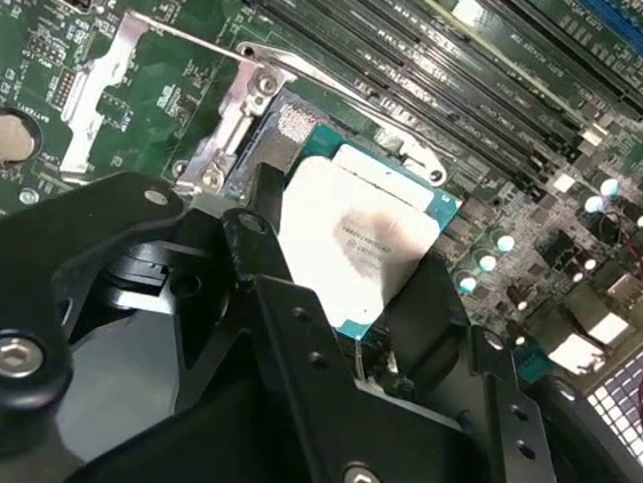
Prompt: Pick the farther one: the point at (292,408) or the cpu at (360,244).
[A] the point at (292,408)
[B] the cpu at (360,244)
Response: B

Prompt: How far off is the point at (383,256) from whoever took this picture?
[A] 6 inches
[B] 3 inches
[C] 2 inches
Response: A

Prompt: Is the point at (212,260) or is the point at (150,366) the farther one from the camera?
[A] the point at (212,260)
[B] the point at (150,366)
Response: B

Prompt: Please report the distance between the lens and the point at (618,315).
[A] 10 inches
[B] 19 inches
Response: A

